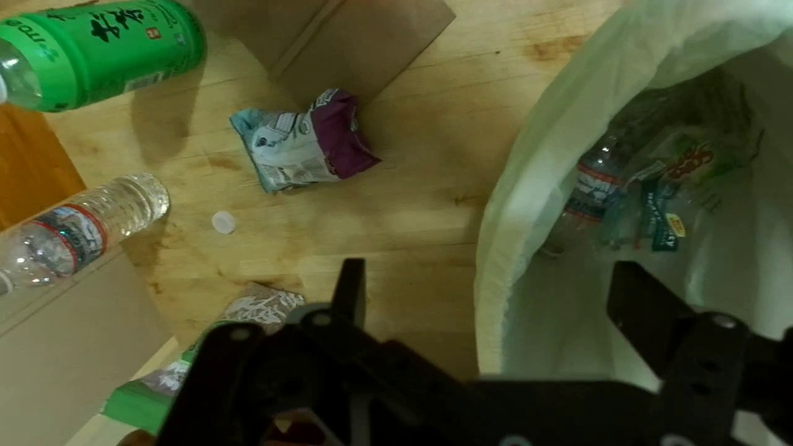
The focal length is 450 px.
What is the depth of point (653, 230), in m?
0.351
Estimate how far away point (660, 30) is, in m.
0.160
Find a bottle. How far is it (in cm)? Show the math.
Location: (51, 245)
Edges: (63, 203), (92, 261)
Size in pixels = √((92 − 63)² + (261 − 203)²) = 65 px
Real size ≈ 6.3 cm
Distance = focal length × real size ÷ size in pixels = 450 × 6.3 ÷ 65 = 43.6 cm
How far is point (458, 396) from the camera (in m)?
0.081
